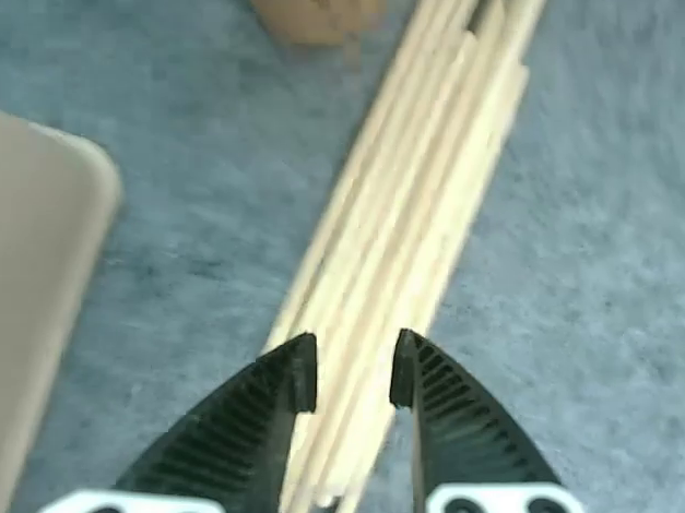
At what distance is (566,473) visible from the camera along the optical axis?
0.556ft

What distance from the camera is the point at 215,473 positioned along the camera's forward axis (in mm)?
83

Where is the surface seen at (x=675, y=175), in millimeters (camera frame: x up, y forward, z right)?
(30, 178, 122)

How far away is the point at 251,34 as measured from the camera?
0.19 meters

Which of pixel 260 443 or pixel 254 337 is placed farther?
pixel 254 337

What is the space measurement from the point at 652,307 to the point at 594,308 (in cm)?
2.1

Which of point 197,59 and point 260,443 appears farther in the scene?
point 197,59

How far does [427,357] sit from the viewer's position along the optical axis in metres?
0.12

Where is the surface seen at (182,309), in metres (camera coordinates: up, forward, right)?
(-0.019, 0.179, -0.057)

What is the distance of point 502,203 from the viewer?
178 mm

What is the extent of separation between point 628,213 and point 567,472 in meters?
0.09

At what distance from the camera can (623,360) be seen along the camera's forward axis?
172 mm

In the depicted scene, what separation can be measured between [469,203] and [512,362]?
0.06 metres

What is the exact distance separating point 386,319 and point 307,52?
0.10m

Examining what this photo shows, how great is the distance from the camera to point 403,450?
17.2 centimetres

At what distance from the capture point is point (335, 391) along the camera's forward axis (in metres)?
0.17

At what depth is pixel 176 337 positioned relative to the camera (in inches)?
7.02

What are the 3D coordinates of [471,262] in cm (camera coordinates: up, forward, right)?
(-0.2, 17.7, 4.7)

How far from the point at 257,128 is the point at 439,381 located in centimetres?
12.0

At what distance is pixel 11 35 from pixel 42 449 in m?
0.15

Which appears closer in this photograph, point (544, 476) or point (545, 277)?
point (544, 476)
